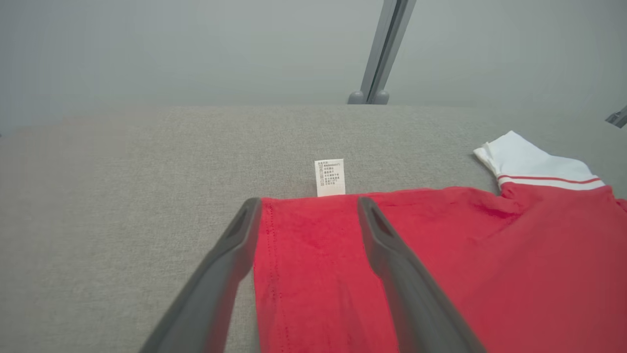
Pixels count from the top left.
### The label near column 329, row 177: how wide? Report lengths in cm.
It measures about 3 cm.

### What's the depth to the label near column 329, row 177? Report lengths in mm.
That's 214 mm.

